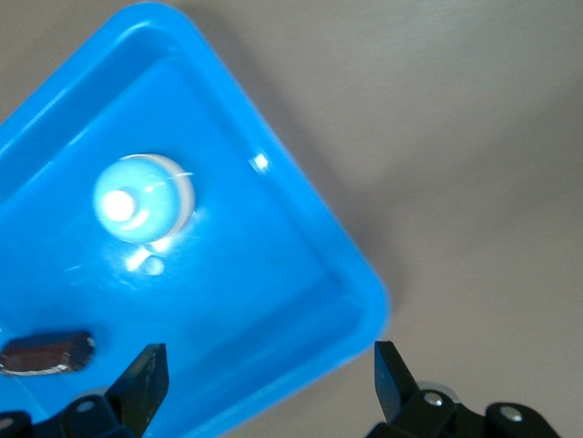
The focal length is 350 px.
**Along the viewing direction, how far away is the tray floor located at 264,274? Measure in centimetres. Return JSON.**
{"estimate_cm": 26}

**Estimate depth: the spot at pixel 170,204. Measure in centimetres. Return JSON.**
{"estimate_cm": 23}

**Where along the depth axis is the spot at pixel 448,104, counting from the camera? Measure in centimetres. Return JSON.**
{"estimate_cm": 23}

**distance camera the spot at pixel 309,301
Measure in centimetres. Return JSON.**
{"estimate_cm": 26}

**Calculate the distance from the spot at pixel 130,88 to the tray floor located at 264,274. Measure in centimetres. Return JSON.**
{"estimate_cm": 16}

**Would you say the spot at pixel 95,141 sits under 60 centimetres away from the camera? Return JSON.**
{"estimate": true}

